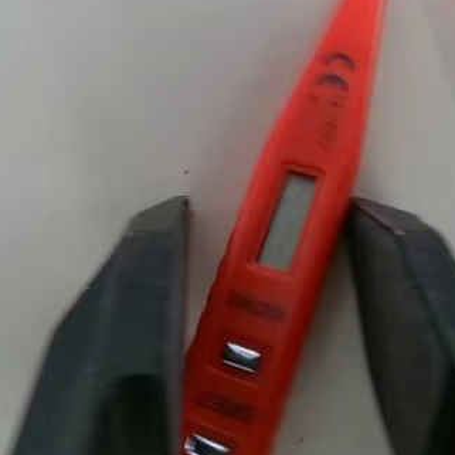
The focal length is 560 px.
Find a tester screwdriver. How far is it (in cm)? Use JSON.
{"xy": [287, 260], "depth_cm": 9.3}
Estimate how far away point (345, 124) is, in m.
0.10
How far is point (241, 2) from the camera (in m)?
0.11
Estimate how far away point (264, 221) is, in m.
0.10
